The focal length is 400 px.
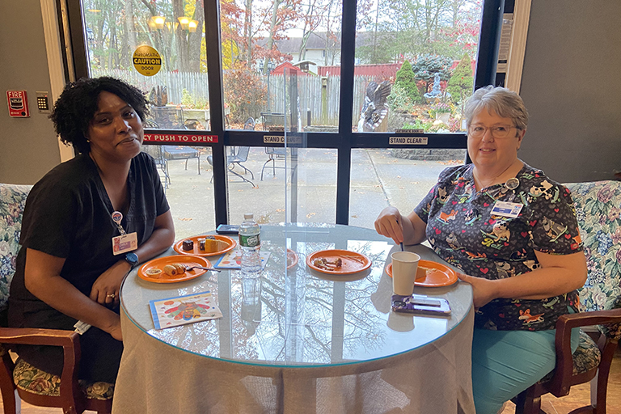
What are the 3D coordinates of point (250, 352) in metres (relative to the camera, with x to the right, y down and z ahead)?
(-0.14, 0.35, 0.96)

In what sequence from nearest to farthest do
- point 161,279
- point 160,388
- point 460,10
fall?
1. point 160,388
2. point 161,279
3. point 460,10

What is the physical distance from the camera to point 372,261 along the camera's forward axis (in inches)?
60.1

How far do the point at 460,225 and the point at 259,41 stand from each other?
1716 millimetres

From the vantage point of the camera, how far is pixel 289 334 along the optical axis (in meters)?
1.04

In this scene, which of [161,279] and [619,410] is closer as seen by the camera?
[161,279]

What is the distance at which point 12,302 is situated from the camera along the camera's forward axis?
139 centimetres

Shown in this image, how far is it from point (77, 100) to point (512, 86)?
224 cm

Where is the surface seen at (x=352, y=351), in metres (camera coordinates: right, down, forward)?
(0.10, 0.35, 0.97)

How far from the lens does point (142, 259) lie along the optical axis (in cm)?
152

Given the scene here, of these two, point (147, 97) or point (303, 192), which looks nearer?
point (303, 192)

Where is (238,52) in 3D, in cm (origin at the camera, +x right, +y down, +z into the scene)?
(-45, -97, 251)

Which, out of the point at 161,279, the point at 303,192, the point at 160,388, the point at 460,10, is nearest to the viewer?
the point at 160,388

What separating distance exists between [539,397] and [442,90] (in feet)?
5.92

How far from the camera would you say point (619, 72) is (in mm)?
2281

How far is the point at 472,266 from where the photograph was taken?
1.48 m

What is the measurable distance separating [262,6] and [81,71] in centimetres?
124

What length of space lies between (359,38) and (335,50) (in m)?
0.16

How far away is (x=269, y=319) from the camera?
1115mm

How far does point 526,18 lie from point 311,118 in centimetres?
132

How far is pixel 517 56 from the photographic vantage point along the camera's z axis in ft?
7.53

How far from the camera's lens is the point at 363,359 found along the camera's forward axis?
937 millimetres

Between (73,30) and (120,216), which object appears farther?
(73,30)
